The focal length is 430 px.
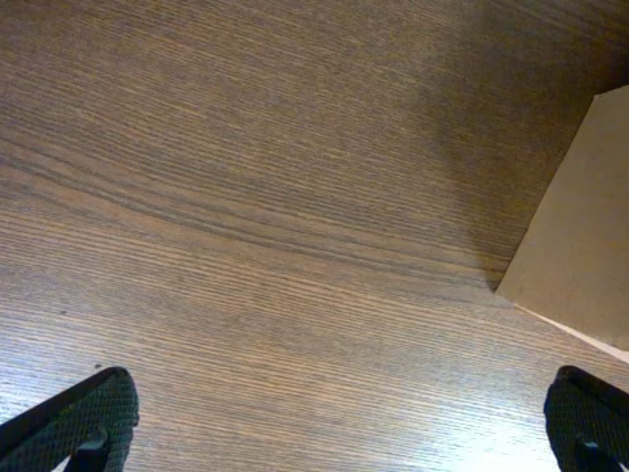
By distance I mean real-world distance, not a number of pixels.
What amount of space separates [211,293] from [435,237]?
0.421 feet

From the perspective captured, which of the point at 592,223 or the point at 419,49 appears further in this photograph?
the point at 419,49

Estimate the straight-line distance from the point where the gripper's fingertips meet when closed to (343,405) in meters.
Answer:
0.163

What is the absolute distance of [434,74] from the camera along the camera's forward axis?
233 millimetres

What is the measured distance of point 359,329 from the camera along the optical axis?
0.242m

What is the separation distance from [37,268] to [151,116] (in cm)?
9.7

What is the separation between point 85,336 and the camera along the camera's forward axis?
0.233 m

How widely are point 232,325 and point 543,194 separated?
0.195 m

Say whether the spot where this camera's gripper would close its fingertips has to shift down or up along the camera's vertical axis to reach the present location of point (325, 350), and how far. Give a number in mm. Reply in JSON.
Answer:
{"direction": "down", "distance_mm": 31}

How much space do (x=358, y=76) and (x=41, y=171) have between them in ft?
0.559

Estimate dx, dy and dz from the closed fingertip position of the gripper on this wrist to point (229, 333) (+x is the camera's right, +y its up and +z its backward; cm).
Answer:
(-5.3, -2.0, -14.2)

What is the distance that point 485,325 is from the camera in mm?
246

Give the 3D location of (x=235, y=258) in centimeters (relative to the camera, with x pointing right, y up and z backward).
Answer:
(-4.2, -1.2, -23.4)

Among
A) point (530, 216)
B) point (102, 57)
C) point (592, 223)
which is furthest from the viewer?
point (530, 216)

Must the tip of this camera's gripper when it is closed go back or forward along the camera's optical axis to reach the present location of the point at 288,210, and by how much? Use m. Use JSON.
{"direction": "forward", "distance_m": 0.139}

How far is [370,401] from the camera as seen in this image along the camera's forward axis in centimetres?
24.6

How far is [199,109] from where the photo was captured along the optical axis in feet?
0.745

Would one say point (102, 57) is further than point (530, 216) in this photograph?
No

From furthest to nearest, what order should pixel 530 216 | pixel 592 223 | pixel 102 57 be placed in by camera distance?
pixel 530 216, pixel 102 57, pixel 592 223

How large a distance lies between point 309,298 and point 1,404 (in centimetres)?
16.8

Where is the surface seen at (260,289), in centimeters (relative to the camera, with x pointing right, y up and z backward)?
(-2.9, -2.9, -23.6)

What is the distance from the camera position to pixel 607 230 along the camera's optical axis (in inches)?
7.23

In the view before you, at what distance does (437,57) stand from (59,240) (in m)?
0.224

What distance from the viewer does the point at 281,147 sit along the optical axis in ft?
0.758

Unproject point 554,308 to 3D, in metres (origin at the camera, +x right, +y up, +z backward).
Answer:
(0.115, -0.035, -0.194)

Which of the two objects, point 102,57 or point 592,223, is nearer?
point 592,223

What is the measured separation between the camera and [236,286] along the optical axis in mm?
235
